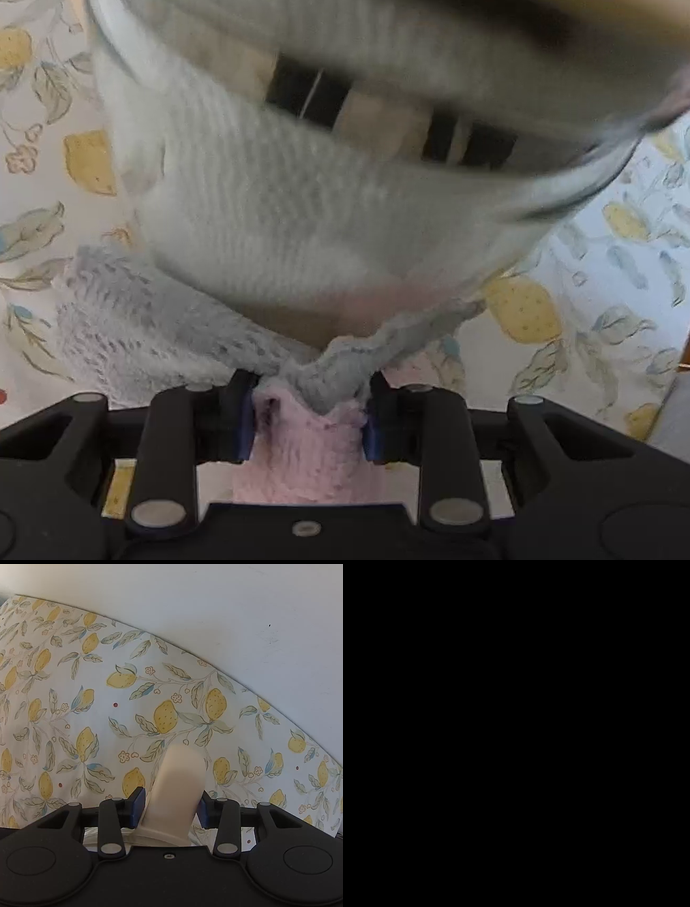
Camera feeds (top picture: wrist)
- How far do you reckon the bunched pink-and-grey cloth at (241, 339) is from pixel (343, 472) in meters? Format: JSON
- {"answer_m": 0.042}
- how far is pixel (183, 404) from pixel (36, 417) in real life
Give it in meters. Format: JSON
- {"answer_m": 0.029}
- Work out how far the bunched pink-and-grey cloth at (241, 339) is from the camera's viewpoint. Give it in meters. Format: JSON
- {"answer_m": 0.123}
